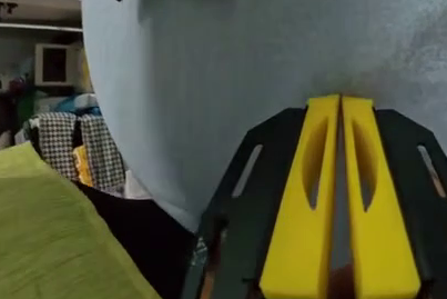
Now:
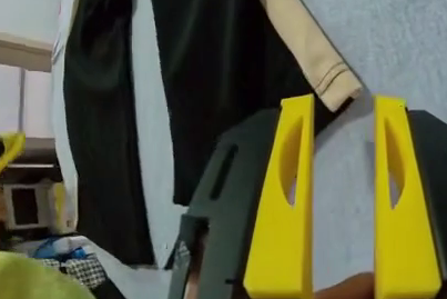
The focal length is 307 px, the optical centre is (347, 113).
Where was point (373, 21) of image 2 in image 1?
out of view
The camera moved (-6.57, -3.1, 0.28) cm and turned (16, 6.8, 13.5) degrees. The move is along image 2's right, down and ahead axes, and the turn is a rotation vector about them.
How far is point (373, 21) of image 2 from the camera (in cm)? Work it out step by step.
In image 1: out of view, so can't triangulate
Depth by eye ~ 17.1 cm
